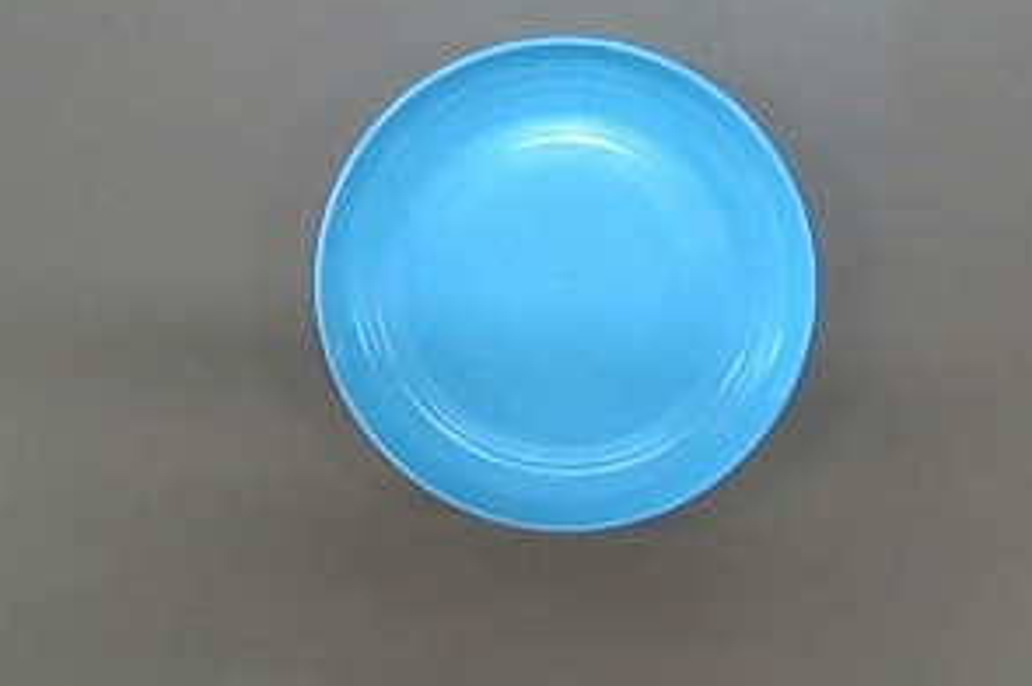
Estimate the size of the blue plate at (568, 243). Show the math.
Actual size ≈ 19.6 cm
Edge pixels: (316, 285), (813, 285)
Apparent size = 813 - 316 = 497 px
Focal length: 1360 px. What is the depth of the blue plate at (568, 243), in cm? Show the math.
Distance from the camera = focal length * actual size / apparent size = 1360 * 19.6 / 497 = 53.6 cm
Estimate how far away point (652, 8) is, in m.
0.545
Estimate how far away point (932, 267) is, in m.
0.555
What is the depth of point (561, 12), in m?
0.546
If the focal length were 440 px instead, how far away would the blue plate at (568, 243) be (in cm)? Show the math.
Distance from the camera = focal length * actual size / apparent size = 440 * 19.6 / 497 = 17.4 cm
